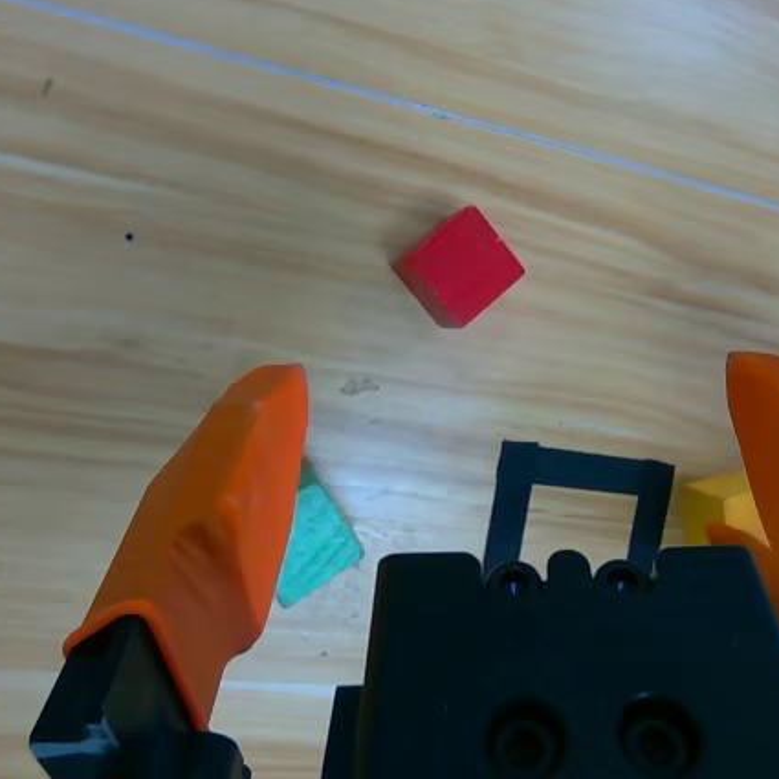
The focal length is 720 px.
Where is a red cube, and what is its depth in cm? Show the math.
Pixel: (460, 264)
Opposite edges: (429, 231), (489, 307)
Apparent size = √((489 - 429)² + (307 - 231)²) = 97 px
Actual size ≈ 4.3 cm
Depth = focal length × actual size / apparent size = 720 × 4.3 / 97 = 31.9 cm
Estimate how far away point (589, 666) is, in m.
0.068
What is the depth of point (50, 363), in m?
0.309
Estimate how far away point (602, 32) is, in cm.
37.7
